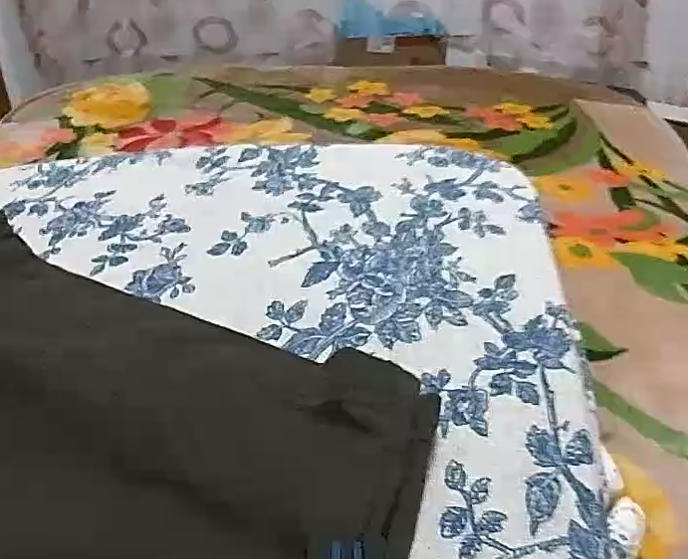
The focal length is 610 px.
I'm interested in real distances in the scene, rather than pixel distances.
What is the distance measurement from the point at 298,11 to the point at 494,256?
1.812 metres

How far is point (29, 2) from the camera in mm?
1882

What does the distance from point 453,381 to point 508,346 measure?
2.9 cm

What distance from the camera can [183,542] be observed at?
154 mm

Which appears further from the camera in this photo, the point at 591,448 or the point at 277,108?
the point at 277,108

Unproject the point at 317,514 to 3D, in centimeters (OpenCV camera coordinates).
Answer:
(-0.7, 6.4, 16.4)

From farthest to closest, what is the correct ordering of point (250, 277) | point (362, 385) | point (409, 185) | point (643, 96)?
point (643, 96)
point (409, 185)
point (250, 277)
point (362, 385)

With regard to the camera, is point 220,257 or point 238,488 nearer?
point 238,488

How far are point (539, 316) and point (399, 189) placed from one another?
0.114 m

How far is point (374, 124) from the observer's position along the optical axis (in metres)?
1.071

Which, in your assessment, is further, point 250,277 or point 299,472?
point 250,277

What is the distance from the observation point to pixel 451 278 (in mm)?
266

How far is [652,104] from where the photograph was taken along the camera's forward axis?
1.792 metres

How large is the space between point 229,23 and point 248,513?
1.997 meters

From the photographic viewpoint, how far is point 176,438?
17.3cm

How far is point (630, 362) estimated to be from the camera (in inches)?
22.49

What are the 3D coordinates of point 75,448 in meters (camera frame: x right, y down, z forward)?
(-0.079, 0.047, 0.168)

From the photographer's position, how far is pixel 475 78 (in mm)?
1311

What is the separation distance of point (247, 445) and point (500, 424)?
81 mm

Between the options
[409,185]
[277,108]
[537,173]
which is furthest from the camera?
[277,108]

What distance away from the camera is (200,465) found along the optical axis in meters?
0.169

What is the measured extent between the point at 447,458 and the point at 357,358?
0.161ft

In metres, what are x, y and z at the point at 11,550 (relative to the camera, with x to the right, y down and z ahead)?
(-0.090, 0.068, 0.140)
